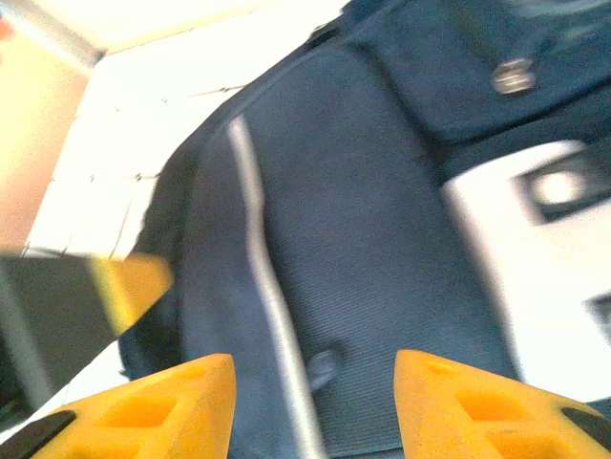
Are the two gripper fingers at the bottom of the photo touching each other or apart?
They are apart.

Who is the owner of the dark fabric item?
The photo does not show who owns it.

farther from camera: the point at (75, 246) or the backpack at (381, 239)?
point at (75, 246)

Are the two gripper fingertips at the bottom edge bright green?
No, they are orange.

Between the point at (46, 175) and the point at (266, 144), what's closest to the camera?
point at (266, 144)

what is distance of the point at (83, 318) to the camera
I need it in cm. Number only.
14.8

